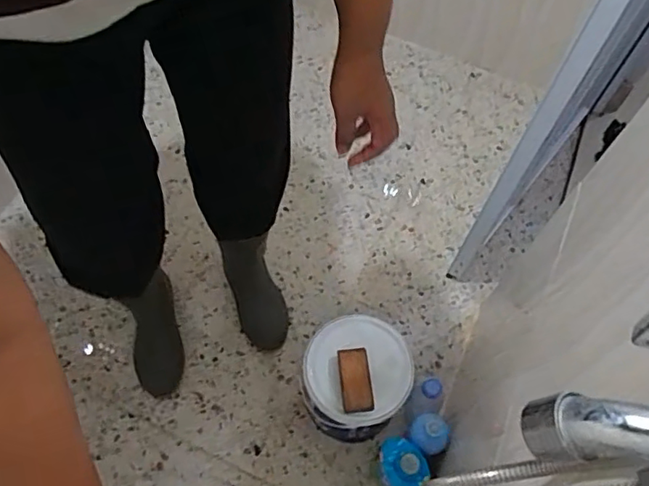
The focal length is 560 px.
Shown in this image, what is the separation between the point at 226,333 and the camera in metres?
1.148

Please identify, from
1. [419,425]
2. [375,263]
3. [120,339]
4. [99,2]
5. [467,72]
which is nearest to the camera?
[99,2]

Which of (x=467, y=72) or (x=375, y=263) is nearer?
(x=375, y=263)

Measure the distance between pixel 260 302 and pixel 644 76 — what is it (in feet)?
3.548

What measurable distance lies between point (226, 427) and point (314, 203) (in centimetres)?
54.3

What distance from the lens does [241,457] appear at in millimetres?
1030

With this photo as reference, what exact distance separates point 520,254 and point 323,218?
1.496ft

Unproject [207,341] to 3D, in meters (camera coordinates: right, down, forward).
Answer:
(-0.241, 0.202, 1.141)

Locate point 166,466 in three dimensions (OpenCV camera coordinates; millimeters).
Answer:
(-291, 411, 1022)

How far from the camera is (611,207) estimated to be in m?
0.591

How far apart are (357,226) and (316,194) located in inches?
5.32

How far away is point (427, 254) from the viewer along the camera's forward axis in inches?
49.73

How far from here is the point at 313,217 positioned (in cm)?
129.8

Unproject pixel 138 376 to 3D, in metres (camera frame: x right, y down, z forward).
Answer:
(-0.365, 0.263, 1.089)

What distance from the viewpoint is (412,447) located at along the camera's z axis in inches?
34.06

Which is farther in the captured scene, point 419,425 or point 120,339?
point 120,339

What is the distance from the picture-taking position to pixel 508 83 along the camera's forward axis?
154.2cm

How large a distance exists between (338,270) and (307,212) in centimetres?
16.7

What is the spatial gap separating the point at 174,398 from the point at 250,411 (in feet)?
0.496

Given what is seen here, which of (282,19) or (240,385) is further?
(240,385)

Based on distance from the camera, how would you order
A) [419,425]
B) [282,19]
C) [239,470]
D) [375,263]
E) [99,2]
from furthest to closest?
[375,263] > [239,470] > [419,425] > [282,19] > [99,2]

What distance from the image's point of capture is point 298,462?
1030 mm

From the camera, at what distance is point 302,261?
124.0cm
